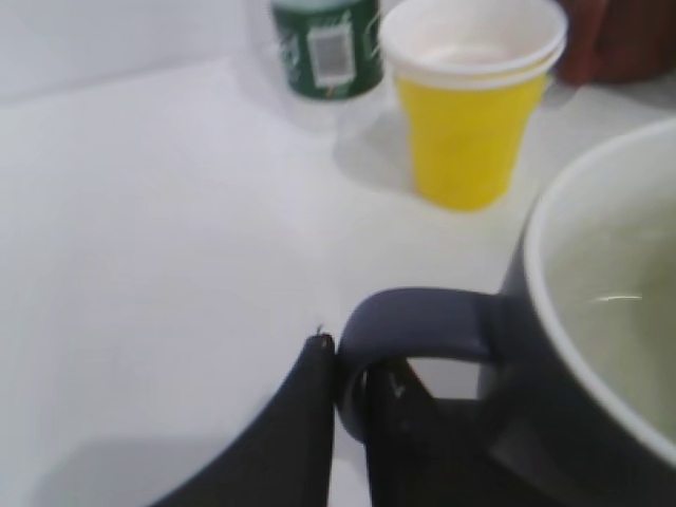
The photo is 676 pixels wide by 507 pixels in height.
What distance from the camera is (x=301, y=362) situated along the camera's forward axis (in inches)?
4.01

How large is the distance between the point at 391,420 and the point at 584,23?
0.254m

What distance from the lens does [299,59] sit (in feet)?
0.883

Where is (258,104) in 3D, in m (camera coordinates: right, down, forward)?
(-0.051, -0.085, 0.335)

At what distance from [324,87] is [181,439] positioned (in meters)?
0.183

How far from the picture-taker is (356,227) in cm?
25.0

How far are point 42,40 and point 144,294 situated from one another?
0.736 feet

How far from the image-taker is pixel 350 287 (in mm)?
223

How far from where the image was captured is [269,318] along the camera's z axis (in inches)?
8.57

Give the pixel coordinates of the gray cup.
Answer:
(593, 318)

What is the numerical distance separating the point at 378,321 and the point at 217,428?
0.111 meters

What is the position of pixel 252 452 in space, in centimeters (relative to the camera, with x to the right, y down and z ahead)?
(-1.2, 3.0, 7.3)

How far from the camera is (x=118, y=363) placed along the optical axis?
0.689 feet

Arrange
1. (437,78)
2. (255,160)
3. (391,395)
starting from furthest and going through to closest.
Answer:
(255,160), (437,78), (391,395)

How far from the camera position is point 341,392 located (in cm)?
10.8

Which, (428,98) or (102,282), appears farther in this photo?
(102,282)

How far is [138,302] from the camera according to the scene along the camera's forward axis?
23.1cm

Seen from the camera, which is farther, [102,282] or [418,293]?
[102,282]
